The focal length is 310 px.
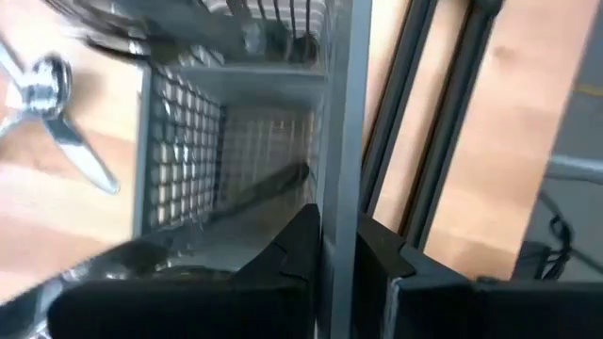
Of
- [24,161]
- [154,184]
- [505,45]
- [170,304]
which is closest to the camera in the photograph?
[170,304]

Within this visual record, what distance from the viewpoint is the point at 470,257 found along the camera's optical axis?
0.30 meters

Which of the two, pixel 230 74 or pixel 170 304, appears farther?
pixel 230 74

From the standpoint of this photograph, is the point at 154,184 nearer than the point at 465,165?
Yes

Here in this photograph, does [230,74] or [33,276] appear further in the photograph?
[33,276]

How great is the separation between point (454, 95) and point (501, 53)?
0.226 ft

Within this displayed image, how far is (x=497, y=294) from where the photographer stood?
0.03 m

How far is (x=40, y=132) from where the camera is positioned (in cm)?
26.3

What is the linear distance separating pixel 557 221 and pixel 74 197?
607 millimetres

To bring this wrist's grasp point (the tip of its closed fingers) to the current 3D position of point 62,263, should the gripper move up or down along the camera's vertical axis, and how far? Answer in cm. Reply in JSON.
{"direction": "down", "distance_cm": 6.7}

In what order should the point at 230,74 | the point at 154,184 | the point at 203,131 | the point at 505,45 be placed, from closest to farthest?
the point at 230,74
the point at 154,184
the point at 203,131
the point at 505,45

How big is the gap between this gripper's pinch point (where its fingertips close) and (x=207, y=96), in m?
0.16

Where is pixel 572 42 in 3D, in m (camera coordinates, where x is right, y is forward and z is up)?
(0.264, 0.294, 0.121)

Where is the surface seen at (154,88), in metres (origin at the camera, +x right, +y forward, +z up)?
(-0.085, 0.178, 0.046)

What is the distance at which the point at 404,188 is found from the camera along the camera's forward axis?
286 mm

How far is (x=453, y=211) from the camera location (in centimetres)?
29.4

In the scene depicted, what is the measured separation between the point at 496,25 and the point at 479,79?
0.05 metres

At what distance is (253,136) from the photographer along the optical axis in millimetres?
264

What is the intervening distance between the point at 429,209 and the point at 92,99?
31.6 centimetres

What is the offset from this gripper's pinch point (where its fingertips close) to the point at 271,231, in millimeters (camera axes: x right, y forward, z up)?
(-34, 146, -35)

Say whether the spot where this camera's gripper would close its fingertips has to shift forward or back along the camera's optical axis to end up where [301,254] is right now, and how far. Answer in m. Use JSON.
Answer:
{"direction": "back", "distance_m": 0.041}

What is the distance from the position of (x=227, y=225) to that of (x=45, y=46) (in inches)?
8.67

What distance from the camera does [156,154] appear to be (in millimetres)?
189

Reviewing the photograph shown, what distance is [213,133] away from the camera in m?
0.25

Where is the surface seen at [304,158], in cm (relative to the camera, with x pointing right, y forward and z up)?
(0.4, 26.6, 0.7)

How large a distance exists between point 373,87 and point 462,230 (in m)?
0.16

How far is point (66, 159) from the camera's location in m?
0.27
